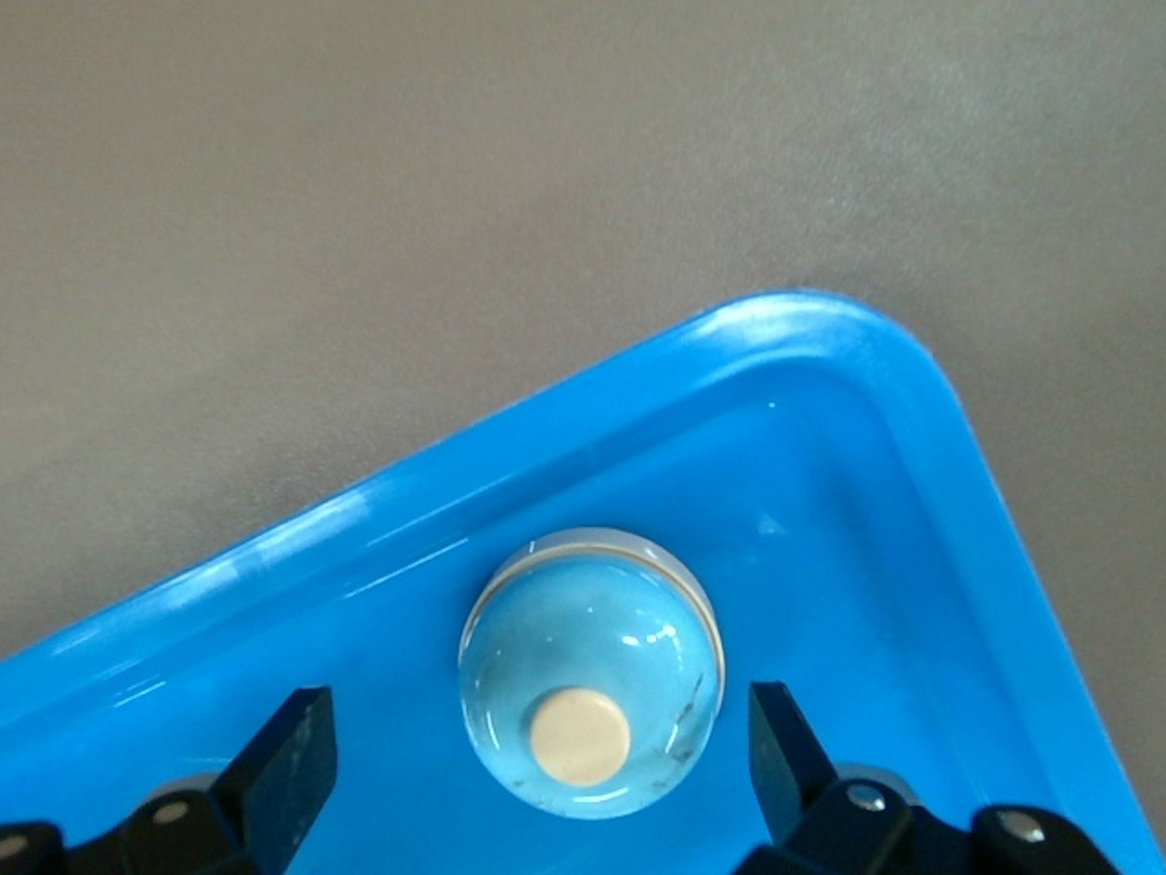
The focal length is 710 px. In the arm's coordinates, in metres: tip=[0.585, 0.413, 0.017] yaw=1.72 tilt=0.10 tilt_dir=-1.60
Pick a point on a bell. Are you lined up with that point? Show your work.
Bell: at (589, 673)
Where the gripper would land: (540, 697)
Gap right in the picture ~ 0.013 m
Gap up in the picture ~ 0.015 m
Picture right, in the arm's axes = (cos(yaw), sin(yaw)) = (cos(1.72), sin(1.72)) = (-0.149, 0.989)
Picture up, in the arm's axes = (-sin(yaw), cos(yaw)) = (-0.989, -0.149)
Move = gap right * picture right + gap up * picture up = 0.013 * (-0.149, 0.989) + 0.015 * (-0.989, -0.149) = (-0.017, 0.011) m
Goal = tip + move = (0.585, 0.413) + (-0.017, 0.011) = (0.568, 0.424) m
Length of the move = sqrt((-0.017)**2 + 0.011**2) = 0.02025 m
Lined up (within 0.02 m)? 0.02025 >= 0.02, so no
